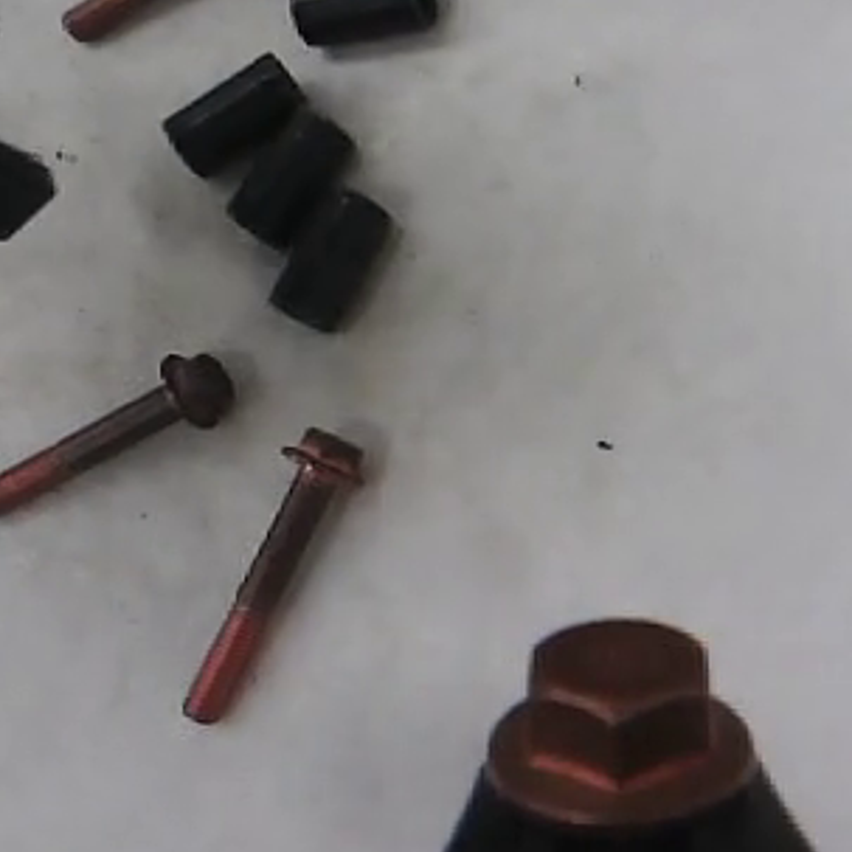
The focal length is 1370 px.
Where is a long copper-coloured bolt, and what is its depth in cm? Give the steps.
Position in the image: (330, 465)
Endpoints: (182, 711), (339, 438)
Size in pixels = √((339 − 182)² + (711 − 438)²) = 315 px
Actual size ≈ 7.1 cm
Depth = focal length × actual size / size in pixels = 1370 × 7.1 / 315 = 30.9 cm
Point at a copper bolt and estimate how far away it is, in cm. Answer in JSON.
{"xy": [617, 743], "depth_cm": 9.8}
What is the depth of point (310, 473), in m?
0.318
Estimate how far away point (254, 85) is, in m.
0.337
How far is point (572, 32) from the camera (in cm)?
33.8
